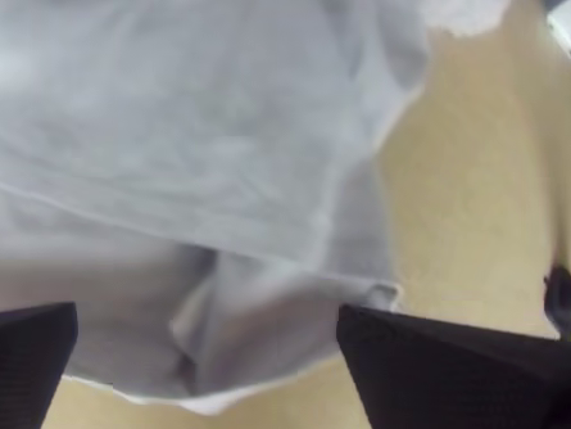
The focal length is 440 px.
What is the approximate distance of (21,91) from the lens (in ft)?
0.618

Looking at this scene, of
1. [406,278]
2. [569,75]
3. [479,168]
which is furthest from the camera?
[569,75]

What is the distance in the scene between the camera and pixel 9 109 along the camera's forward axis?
0.606 feet

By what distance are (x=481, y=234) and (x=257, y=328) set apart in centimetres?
17.8

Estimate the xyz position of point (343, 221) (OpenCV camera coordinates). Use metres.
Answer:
(0.029, 0.004, 0.224)

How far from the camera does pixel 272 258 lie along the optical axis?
8.08 inches

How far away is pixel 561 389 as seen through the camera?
0.046m

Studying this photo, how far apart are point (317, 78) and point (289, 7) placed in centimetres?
5.6

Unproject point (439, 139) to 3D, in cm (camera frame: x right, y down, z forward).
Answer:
(10.7, -5.0, 28.9)

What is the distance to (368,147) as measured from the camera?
0.245 metres

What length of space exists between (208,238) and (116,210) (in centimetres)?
4.6

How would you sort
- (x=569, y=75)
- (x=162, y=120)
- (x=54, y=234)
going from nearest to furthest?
(x=54, y=234) < (x=162, y=120) < (x=569, y=75)

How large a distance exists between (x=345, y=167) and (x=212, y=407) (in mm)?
138

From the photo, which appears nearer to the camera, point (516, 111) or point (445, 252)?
point (445, 252)

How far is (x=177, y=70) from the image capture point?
218mm

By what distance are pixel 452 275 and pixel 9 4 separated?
310 millimetres

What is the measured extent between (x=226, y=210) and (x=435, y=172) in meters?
0.148

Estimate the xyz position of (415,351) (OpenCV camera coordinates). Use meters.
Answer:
(0.025, 0.026, 0.079)

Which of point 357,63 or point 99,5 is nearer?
point 99,5

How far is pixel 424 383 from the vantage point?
0.076 meters

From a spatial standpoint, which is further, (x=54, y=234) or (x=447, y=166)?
(x=447, y=166)

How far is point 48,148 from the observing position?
0.190 meters

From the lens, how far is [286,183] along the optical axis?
0.222 metres
